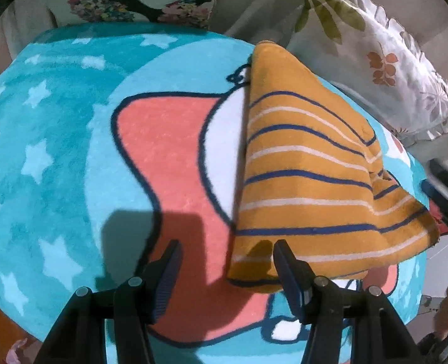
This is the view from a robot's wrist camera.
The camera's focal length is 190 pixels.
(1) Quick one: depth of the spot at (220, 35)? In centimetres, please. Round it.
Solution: approximately 27 cm
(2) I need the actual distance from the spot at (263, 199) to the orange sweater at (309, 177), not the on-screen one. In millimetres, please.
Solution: approximately 40 mm
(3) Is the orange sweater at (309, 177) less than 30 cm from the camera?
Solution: yes
